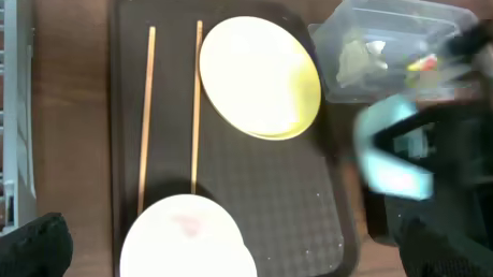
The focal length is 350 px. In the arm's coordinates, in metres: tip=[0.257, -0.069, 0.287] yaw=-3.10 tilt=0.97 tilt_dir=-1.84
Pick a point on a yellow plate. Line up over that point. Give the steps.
Yellow plate: at (258, 71)
Where the gripper would land: (108, 261)
Offset right in the picture ≈ 0.164 m
Offset up in the picture ≈ 0.250 m
Picture right, in the arm's axes = (cos(yaw), sin(yaw)) = (cos(-3.10), sin(-3.10)) = (-0.999, -0.042)
Picture up, in the arm's axes = (-sin(yaw), cos(yaw)) = (0.042, -0.999)
Move = offset right · picture right + offset up · picture up = 0.164 · (-0.999, -0.042) + 0.250 · (0.042, -0.999) = (-0.153, -0.257) m
New position = tip + move = (0.257, -0.069) + (-0.153, -0.257) = (0.104, -0.326) m
Length of the move = √((-0.153)² + (-0.257)²) = 0.299 m
Lined up to begin with (within 0.02 m)? 0.299 ≥ 0.02, so no
